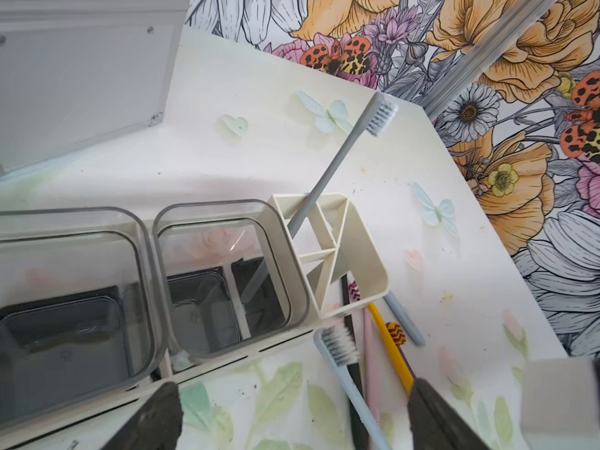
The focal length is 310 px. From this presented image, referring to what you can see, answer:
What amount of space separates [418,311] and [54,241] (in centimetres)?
37.4

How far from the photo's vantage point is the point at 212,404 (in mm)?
226

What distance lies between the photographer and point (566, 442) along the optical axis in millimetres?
84

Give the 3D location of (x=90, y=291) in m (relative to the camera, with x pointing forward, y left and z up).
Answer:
(0.209, 0.143, -0.042)

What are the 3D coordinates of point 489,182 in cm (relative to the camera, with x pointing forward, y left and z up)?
(68.3, -42.0, 8.8)

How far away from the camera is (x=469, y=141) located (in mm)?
720

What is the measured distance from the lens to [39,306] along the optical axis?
0.19 m

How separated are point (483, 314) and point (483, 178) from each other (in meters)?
0.36

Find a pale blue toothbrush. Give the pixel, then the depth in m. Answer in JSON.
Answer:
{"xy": [361, 407], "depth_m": 0.164}

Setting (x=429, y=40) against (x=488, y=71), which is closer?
(x=429, y=40)

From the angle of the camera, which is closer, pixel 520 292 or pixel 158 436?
pixel 158 436

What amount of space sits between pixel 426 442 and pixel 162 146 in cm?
32.1

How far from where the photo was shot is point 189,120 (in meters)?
0.35

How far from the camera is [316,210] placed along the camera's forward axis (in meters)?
0.21

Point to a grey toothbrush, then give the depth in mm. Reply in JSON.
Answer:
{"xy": [330, 171], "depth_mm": 199}

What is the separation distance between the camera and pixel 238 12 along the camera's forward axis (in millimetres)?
466

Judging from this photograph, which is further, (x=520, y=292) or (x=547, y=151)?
(x=547, y=151)

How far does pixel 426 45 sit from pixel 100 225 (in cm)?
69.4

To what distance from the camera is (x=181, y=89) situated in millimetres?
373
